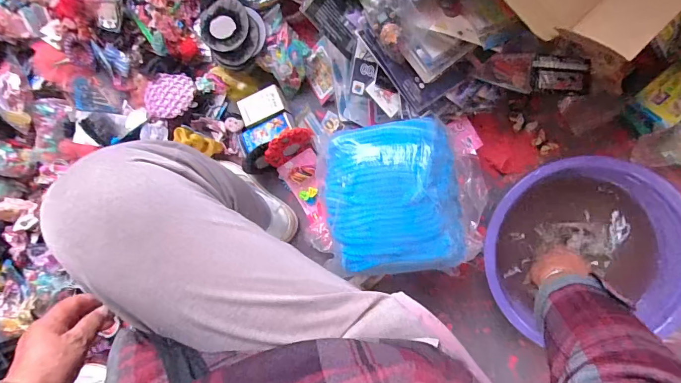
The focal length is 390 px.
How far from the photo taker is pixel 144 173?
0.311m

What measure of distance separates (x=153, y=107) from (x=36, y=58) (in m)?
0.224

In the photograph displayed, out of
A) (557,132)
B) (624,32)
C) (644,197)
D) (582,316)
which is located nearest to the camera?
(582,316)

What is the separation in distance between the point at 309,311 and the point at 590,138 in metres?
0.611

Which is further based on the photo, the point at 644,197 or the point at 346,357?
the point at 644,197

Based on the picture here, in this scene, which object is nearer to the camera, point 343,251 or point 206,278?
point 206,278

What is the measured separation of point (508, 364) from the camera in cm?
69.7

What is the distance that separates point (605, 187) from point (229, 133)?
25.99 inches

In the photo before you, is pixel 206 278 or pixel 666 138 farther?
pixel 666 138

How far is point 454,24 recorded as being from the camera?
54.9 centimetres

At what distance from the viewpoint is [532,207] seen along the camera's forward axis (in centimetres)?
64.1

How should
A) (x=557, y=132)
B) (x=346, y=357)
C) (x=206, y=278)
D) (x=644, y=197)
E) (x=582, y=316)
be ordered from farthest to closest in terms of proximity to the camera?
(x=557, y=132)
(x=644, y=197)
(x=582, y=316)
(x=206, y=278)
(x=346, y=357)

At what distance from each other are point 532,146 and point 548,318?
0.348 meters

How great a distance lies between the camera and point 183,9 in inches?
29.56

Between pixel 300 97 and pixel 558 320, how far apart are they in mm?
560

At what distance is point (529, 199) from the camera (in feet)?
2.111

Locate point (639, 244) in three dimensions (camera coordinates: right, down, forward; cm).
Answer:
(46.4, 8.2, 59.7)

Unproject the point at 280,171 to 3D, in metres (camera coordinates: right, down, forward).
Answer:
(-0.114, -0.037, 0.729)

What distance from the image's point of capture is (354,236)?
0.557m

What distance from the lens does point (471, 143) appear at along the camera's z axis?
63.4 centimetres

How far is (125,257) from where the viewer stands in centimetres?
28.9

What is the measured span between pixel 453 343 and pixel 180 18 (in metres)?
0.744

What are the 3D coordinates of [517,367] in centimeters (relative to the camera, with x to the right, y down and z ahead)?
(31.9, 31.7, 69.2)
